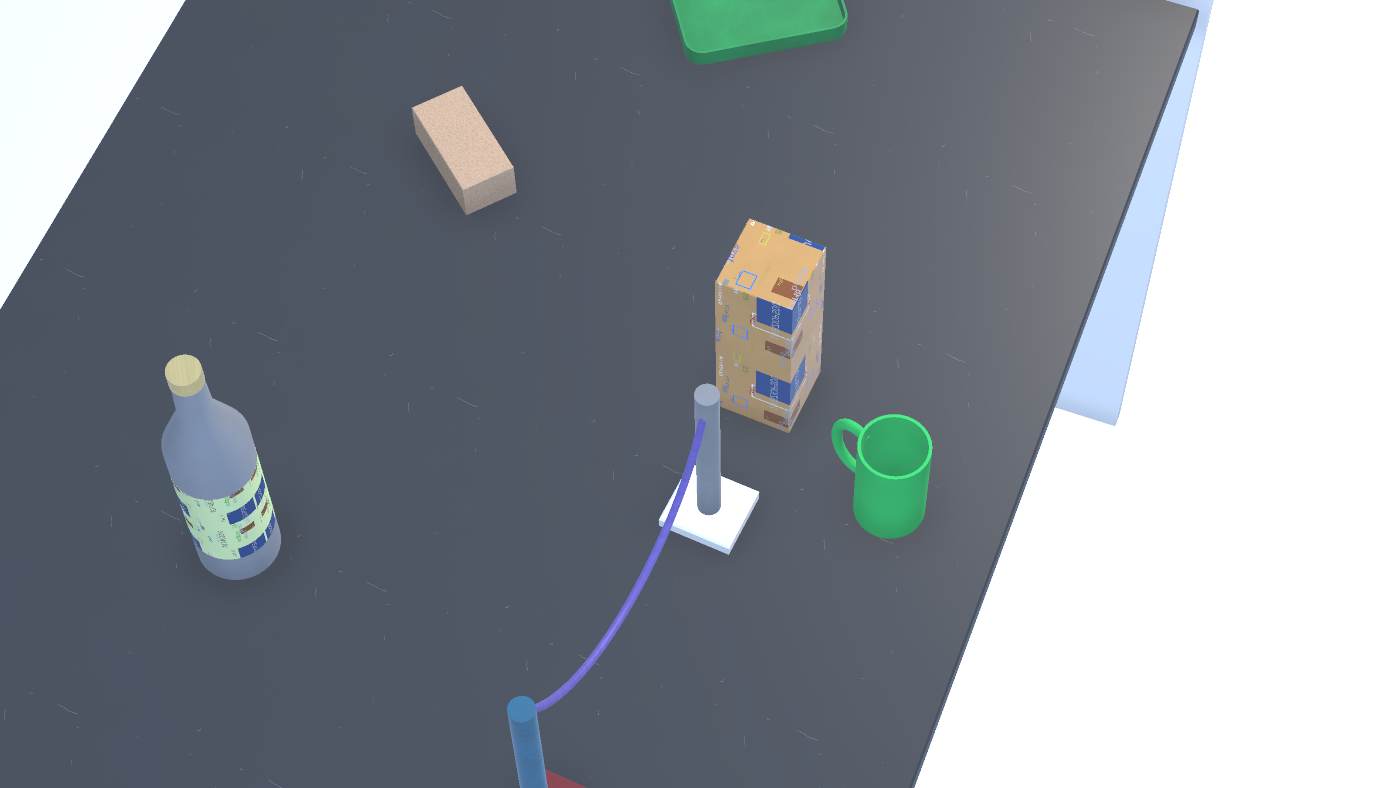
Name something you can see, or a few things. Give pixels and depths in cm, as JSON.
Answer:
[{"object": "box", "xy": [464, 150], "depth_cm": 274.2}, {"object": "mug", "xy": [887, 472], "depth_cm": 259.4}]

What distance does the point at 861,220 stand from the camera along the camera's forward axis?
9.016 feet

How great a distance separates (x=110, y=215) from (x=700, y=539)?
26.69 inches

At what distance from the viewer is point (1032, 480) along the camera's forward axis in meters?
3.551

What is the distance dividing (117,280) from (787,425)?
66.1 centimetres

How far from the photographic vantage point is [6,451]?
2628 millimetres

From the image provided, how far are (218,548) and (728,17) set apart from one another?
30.64 inches

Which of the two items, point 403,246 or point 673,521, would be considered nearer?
point 673,521

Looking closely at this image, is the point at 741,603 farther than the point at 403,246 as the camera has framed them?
No

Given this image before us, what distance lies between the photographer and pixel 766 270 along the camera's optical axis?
8.097 feet

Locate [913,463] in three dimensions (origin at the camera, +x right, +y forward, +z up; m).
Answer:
(0.192, 2.562, -0.063)

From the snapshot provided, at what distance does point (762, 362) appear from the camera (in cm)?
254.1

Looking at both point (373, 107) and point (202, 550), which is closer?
point (202, 550)

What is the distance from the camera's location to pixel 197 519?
246.7 cm

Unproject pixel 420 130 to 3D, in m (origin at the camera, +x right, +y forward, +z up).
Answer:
(-0.273, 2.779, 0.257)

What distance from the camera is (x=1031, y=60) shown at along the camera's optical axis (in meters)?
2.844

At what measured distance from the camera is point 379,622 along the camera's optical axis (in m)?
2.534

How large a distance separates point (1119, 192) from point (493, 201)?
60.7cm
